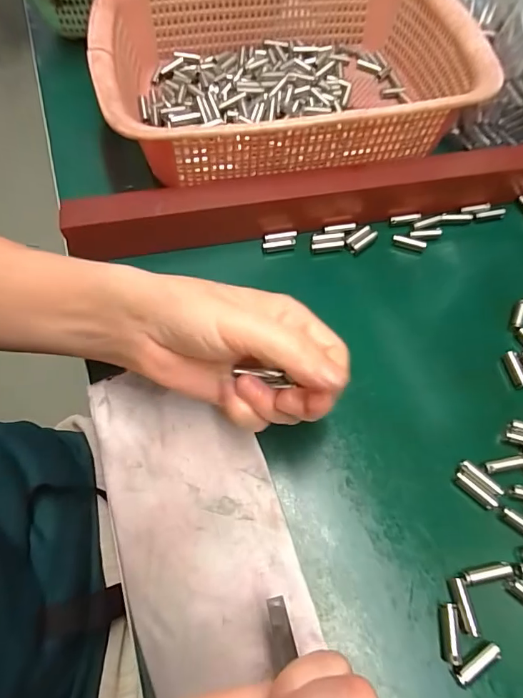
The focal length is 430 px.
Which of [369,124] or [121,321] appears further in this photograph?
[369,124]

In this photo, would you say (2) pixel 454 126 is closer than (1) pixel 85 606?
No

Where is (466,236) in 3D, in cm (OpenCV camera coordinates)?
(23.0, -12.6, 48.6)

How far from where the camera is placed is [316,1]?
41.1cm

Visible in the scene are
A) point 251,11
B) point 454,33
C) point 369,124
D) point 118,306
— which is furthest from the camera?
point 251,11

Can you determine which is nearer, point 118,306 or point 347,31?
point 118,306

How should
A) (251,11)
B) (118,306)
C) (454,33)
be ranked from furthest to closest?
(251,11) → (454,33) → (118,306)

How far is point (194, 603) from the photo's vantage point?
0.213 meters

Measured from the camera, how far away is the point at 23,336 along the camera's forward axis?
0.812ft

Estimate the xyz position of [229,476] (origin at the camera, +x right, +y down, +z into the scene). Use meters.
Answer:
(-0.018, 0.073, 0.248)

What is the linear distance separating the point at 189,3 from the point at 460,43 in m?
0.239

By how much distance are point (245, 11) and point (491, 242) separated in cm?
34.2

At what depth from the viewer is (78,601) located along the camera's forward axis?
1.023 ft

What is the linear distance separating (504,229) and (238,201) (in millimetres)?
317

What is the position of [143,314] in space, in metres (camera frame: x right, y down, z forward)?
(-0.056, -0.016, 0.205)

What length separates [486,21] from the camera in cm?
36.2

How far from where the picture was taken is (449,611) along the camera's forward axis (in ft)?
0.699

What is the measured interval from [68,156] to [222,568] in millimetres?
478

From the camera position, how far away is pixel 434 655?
8.27 inches

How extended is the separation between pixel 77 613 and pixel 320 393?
260 mm

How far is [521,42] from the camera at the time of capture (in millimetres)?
321

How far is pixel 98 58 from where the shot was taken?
0.313 meters

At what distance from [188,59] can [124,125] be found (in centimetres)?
19.0
